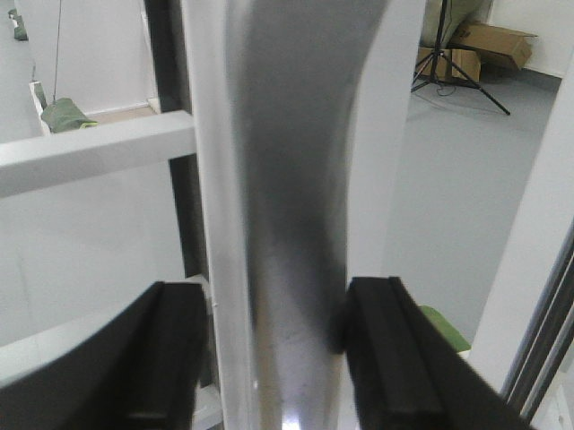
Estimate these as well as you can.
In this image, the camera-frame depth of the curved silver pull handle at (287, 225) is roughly 102 mm.
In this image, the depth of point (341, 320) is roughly 112 mm.
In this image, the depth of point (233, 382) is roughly 236 mm.
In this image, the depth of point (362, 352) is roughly 94 mm.
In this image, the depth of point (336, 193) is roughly 103 mm.
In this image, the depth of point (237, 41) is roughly 83 mm.
